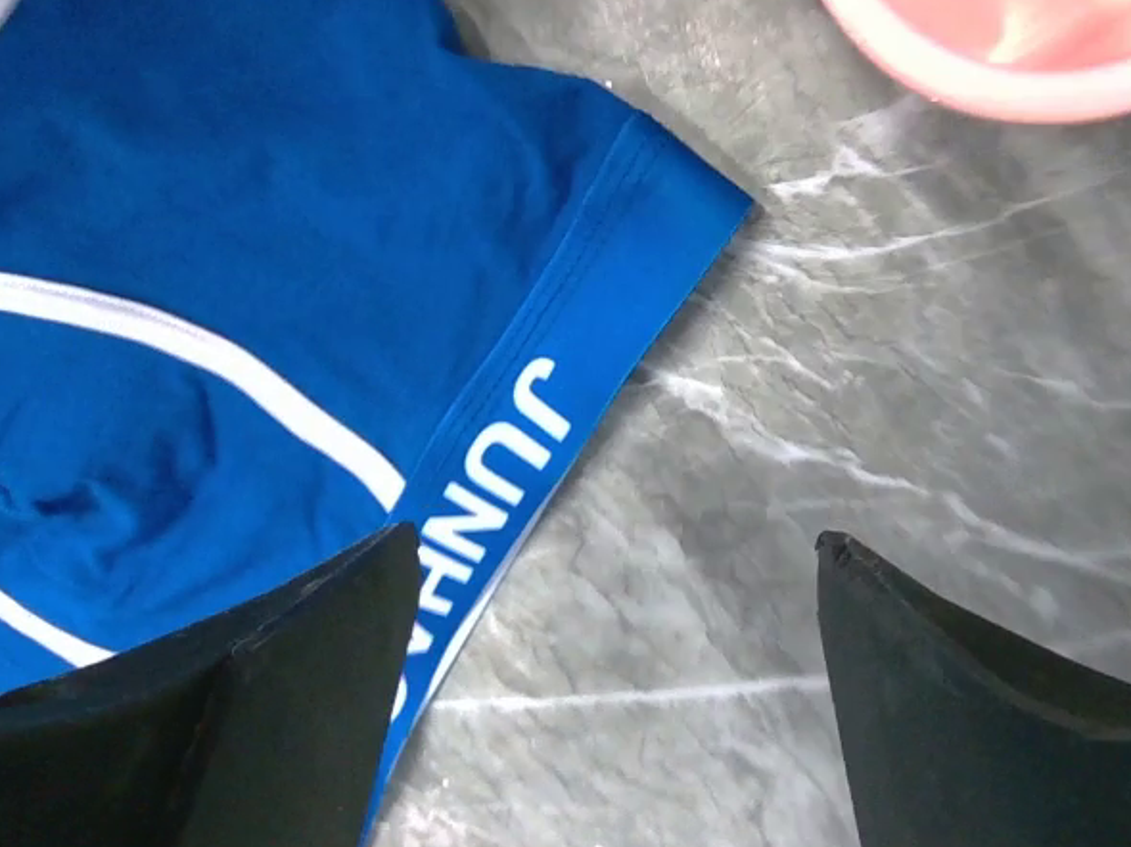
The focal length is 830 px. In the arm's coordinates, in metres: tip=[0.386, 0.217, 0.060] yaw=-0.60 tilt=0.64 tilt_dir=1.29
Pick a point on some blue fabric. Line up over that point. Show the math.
Blue fabric: pixel (242, 158)
Spot straight below the gripper: (668, 468)
Error right in the picture ~ -0.100 m
Error up in the picture ~ 0.071 m
Picture right, in the arm's axes = (cos(yaw), sin(yaw)) = (cos(-0.60), sin(-0.60)) = (0.825, -0.565)
Picture up, in the arm's axes = (-sin(yaw), cos(yaw)) = (0.565, 0.825)
Move = error right * picture right + error up * picture up = -0.100 * (0.825, -0.565) + 0.071 * (0.565, 0.825) = (-0.042, 0.115) m
New position = tip + move = (0.386, 0.217) + (-0.042, 0.115) = (0.344, 0.332) m
Distance to move = sqrt((-0.042)**2 + 0.115**2) = 0.122 m
Lined up before moving (within 0.02 m)? 0.122 >= 0.02, so no
